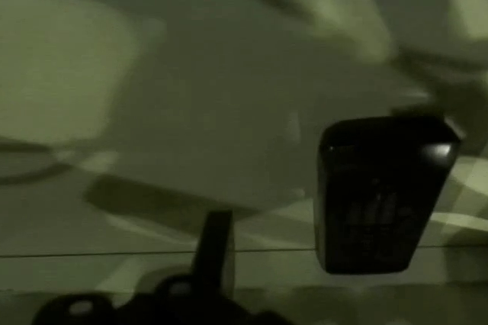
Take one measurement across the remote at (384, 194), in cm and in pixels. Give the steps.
Physical size ≈ 5.1 cm
Opposite edges: (316, 192), (438, 196)
Size in pixels = √((438 − 316)² + (196 − 192)²) = 122 px
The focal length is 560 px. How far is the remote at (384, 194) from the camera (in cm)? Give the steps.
Distance from the camera = focal length × physical size ÷ size in pixels = 560 × 5.1 ÷ 122 = 23.4 cm
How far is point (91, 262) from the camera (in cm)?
35.1
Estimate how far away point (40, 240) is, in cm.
32.9
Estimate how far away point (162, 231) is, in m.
0.319
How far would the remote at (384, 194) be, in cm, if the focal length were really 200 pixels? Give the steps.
Distance from the camera = focal length × physical size ÷ size in pixels = 200 × 5.1 ÷ 122 = 8.4 cm
